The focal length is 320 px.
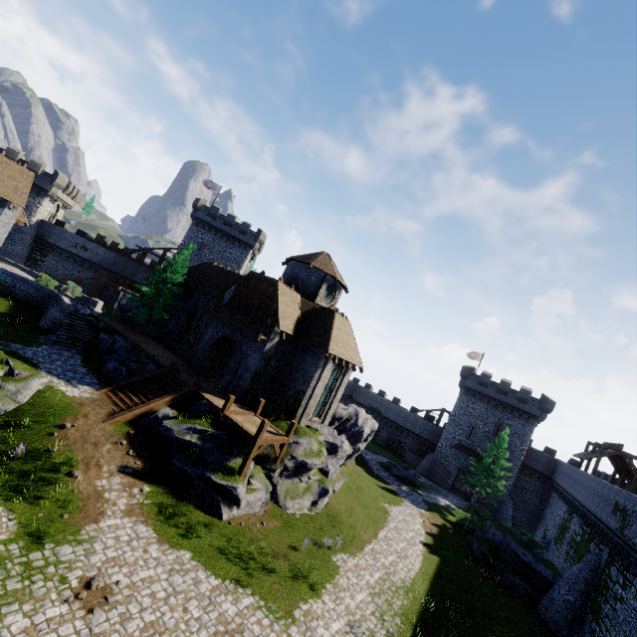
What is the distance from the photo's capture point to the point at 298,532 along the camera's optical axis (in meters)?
17.9

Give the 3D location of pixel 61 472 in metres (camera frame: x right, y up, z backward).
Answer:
(-11.01, -6.58, -13.63)

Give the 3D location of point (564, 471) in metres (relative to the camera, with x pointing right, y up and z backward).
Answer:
(28.18, -17.48, -36.44)

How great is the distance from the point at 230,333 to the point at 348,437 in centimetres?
1376

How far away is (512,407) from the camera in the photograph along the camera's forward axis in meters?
43.7

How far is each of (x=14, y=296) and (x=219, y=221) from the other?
28417 mm

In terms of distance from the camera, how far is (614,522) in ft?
66.0

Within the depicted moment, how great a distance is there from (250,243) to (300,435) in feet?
120

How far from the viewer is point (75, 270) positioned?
47062mm

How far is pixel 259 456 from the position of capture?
1967 cm

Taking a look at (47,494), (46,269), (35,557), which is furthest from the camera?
(46,269)

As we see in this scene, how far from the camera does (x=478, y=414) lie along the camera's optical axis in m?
45.7

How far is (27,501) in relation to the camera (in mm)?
11906

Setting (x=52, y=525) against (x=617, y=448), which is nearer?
(x=52, y=525)

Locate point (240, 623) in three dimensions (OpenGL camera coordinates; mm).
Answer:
(-2744, -10716, -11188)

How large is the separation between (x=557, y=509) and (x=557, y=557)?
303 inches

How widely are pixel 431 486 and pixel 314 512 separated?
89.9 ft

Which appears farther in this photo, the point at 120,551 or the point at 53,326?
the point at 53,326

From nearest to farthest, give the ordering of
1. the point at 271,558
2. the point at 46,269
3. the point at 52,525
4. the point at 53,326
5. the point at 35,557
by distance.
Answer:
the point at 35,557, the point at 52,525, the point at 271,558, the point at 53,326, the point at 46,269

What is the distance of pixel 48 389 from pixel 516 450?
164ft

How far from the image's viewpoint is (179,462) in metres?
16.5

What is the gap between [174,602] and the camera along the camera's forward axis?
1084 centimetres

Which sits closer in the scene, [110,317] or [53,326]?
[53,326]
